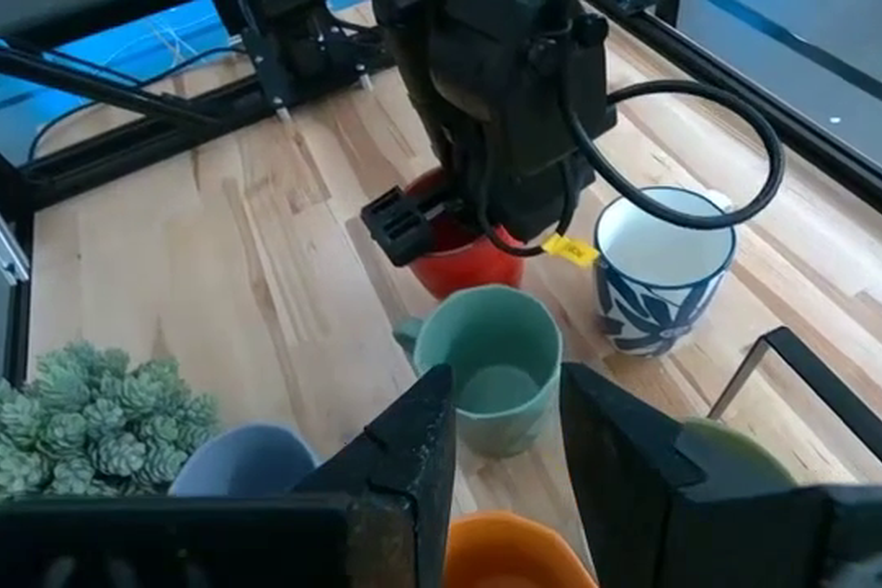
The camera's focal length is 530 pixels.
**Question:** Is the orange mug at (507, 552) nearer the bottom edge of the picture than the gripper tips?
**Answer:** yes

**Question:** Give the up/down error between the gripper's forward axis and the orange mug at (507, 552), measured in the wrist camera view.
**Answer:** down: 14.2 centimetres

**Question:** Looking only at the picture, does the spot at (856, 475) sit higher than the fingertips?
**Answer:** no

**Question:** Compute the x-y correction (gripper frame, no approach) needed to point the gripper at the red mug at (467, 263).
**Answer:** left: 0.7 centimetres / down: 5.1 centimetres

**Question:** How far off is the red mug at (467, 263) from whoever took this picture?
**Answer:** 35.7 centimetres

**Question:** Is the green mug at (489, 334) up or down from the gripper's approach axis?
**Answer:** down

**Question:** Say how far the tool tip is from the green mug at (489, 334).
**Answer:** 26.1 centimetres

